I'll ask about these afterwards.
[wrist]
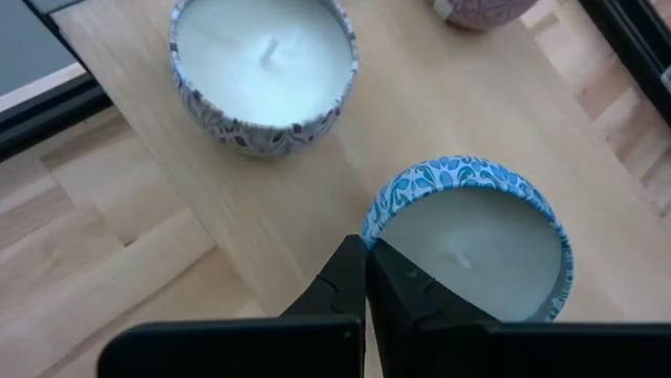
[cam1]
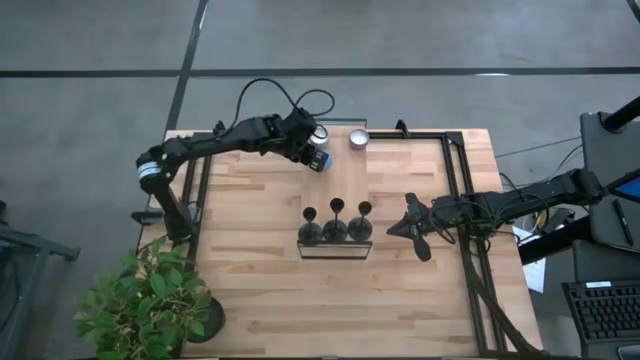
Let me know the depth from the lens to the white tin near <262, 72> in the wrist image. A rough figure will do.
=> Roughly 0.11 m.
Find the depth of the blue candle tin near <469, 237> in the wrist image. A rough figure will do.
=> Maybe 0.11 m.
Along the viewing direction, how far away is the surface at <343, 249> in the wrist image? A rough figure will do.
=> About 0.10 m.
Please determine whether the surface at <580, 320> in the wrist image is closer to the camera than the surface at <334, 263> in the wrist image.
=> no
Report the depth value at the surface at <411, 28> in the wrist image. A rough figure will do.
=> Its depth is about 0.16 m.
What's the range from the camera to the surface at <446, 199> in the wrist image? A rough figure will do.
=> About 0.11 m.
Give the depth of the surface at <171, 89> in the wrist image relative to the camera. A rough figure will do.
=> Estimated at 0.13 m.
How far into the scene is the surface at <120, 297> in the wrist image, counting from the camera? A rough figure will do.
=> It's 0.24 m away.
